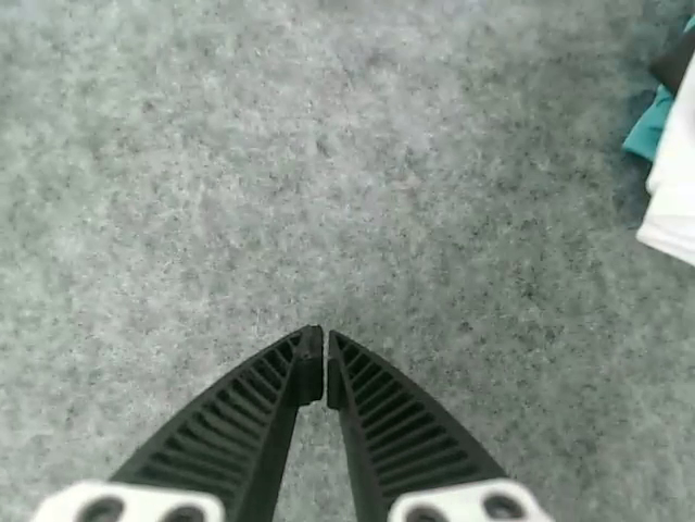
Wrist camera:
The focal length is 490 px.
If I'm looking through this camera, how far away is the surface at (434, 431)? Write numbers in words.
ninety-one millimetres
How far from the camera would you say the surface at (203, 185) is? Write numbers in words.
one hundred forty-five millimetres
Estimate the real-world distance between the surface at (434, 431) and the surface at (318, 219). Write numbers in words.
seventy-three millimetres
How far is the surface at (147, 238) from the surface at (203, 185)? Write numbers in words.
twenty-two millimetres
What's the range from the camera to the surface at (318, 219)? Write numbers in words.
one hundred forty-three millimetres
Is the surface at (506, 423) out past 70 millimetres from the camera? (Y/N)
Y
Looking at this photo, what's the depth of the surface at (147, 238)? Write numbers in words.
one hundred forty-three millimetres
